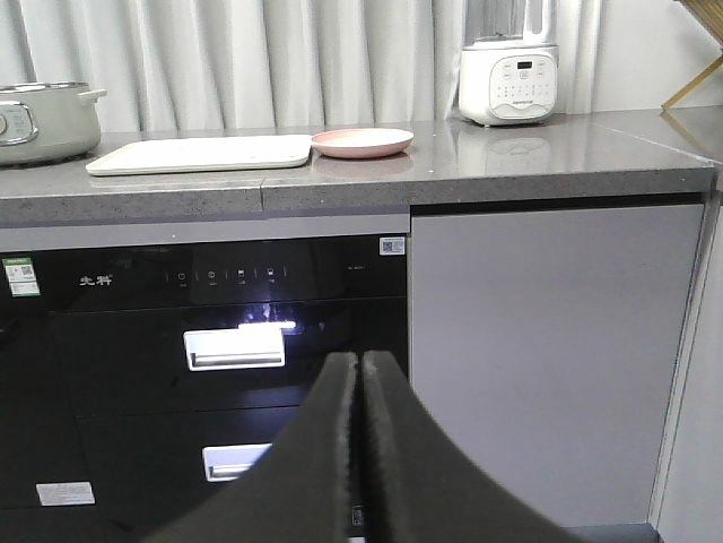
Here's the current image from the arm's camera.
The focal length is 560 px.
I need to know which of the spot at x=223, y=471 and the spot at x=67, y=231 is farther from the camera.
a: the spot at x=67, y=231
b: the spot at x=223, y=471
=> b
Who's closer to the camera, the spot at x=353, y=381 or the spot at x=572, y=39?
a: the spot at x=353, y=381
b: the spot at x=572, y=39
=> a
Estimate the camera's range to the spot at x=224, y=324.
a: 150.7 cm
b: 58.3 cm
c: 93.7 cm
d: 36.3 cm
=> c
